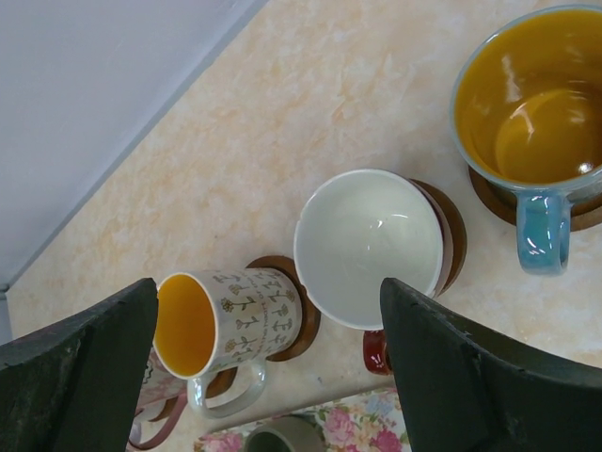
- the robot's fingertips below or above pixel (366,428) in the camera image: above
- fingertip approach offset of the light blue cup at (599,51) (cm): 12.2
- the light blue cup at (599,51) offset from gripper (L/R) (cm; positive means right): 16.9
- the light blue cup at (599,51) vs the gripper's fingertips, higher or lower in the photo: higher
